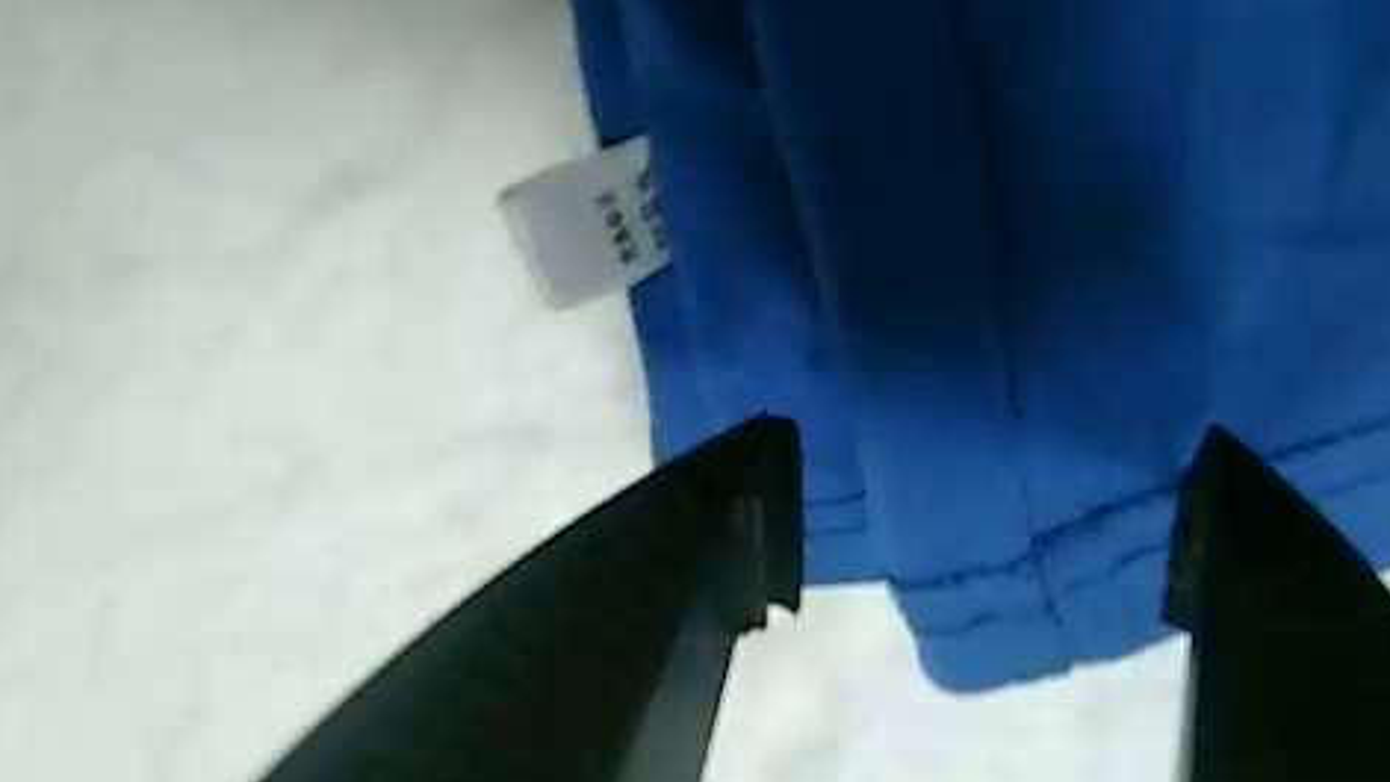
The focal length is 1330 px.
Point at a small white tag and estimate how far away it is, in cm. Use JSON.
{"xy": [576, 225], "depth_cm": 14.4}
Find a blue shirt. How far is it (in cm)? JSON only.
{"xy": [1137, 10], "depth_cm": 13.6}
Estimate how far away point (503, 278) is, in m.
0.15
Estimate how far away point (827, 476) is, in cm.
16.2
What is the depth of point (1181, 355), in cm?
15.3
